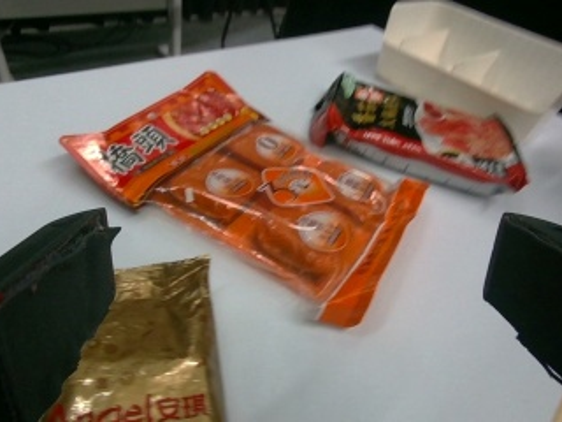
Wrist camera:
From where the camera stands, is point (x=227, y=25) or point (x=257, y=403) closer? Answer in a sentence.
It looks like point (x=257, y=403) is nearer.

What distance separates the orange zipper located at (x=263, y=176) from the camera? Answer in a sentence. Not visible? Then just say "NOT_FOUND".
NOT_FOUND

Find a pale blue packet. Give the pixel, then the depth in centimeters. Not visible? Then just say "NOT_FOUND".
NOT_FOUND

how far is it point (x=144, y=305) to the packet located at (x=151, y=350)
Tell me briefly. Not visible? Then just say "NOT_FOUND".
Around 3.1 centimetres.

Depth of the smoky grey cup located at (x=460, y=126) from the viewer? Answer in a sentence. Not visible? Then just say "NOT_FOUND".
NOT_FOUND

